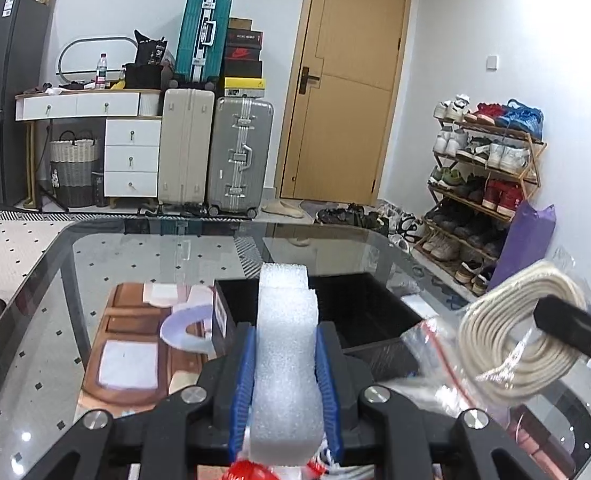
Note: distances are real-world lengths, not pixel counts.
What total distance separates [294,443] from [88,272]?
0.448m

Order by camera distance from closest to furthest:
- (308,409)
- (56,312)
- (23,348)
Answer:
(308,409)
(23,348)
(56,312)

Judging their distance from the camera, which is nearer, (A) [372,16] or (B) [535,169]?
(B) [535,169]

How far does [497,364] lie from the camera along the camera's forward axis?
0.134 meters

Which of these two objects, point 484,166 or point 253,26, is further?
point 253,26

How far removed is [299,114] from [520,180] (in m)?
1.644

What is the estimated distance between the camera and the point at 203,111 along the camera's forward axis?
5.669 feet

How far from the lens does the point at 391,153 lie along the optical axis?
2.693 meters

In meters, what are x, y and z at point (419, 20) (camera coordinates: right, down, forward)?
(1.067, -1.874, 2.194)

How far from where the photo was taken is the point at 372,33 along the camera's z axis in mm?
2230

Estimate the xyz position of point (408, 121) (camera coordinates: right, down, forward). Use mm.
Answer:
(939, -982, 2476)

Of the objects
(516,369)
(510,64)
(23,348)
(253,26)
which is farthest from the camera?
(253,26)

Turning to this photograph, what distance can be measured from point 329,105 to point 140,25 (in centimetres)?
155.0

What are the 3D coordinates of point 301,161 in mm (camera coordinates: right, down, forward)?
(45, -613, 2526)

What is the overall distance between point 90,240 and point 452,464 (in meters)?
0.623

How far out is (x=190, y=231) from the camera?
645 millimetres

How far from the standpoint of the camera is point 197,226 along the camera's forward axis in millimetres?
655

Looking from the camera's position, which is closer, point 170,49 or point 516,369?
point 516,369

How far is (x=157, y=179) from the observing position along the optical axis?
1820 millimetres

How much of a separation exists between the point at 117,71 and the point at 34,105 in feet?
1.890

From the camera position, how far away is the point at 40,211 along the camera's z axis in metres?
1.604

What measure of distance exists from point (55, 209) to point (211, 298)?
1947 mm

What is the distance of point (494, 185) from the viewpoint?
56.40 inches
